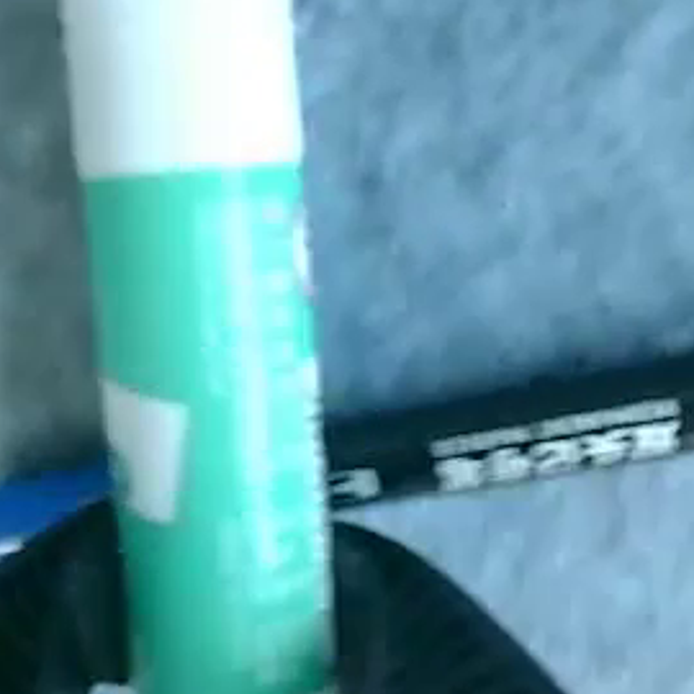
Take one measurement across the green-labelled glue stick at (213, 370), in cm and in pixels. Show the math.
Actual size ≈ 1.9 cm
Edges: (102, 381), (314, 361)
Apparent size = √((314 − 102)² + (381 − 361)²) = 213 px
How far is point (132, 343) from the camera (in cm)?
9.9
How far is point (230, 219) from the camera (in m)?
0.10
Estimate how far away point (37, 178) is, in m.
0.12
